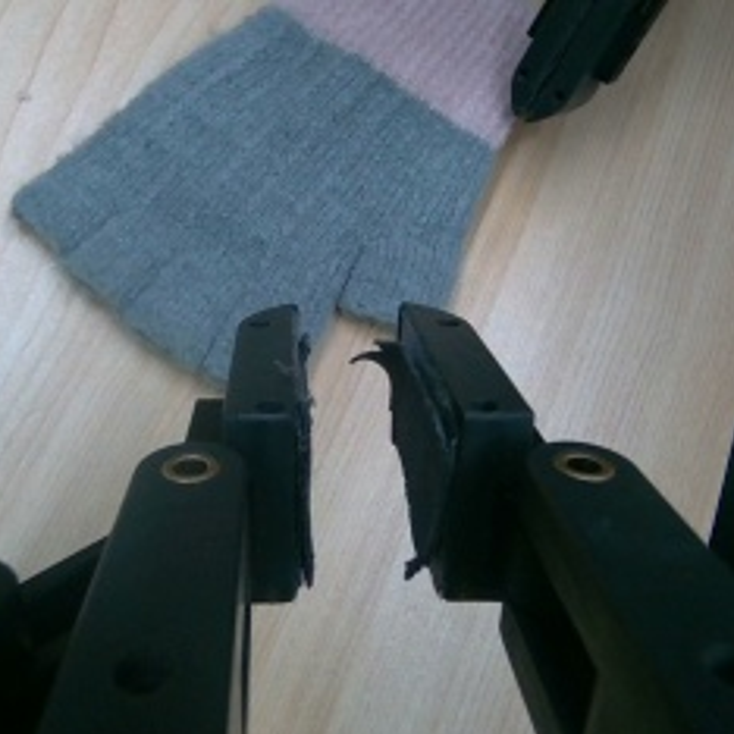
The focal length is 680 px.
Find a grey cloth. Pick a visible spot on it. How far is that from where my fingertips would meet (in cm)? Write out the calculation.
Where the fingertips would meet: at (334, 347), depth ≈ 10.8 cm
Grey cloth: at (274, 186), depth ≈ 20.1 cm
Forward = object depth − fingertip depth = 20.1 − 10.8 = 9.3 cm
Right of the fingertips ≈ -1.4 cm
Down from the fingertips ≈ -5.1 cm
Straight-line distance = √(forward² + right² + down²) = √(9.3² + (-1.4)² + (-5.1)²) = 10.7 cm
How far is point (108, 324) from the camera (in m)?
0.183
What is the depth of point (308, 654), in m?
0.168
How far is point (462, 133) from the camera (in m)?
0.216
